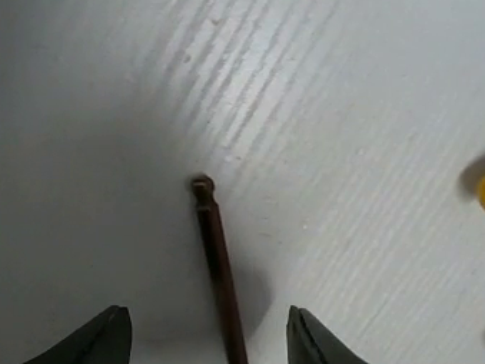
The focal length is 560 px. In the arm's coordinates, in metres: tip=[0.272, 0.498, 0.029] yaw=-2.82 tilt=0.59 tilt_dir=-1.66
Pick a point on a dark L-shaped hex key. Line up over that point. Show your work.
Dark L-shaped hex key: at (238, 350)
Where the gripper would land: (200, 306)
Gap right in the picture ≈ 0.011 m
Gap up in the picture ≈ -0.014 m
Picture right, in the arm's axes = (cos(yaw), sin(yaw)) = (cos(-2.82), sin(-2.82)) = (-0.949, -0.316)
Picture up, in the arm's axes = (-sin(yaw), cos(yaw)) = (0.316, -0.949)
Move = gap right × picture right + gap up × picture up = 0.011 × (-0.949, -0.316) + (-0.014) × (0.316, -0.949) = (-0.015, 0.010) m
Target = tip + move = (0.272, 0.498) + (-0.015, 0.010) = (0.257, 0.508) m
Length of the move = √((-0.015)² + 0.010²) = 0.018 m
Lined up already (within 0.02 m)? 0.018 < 0.02, so yes
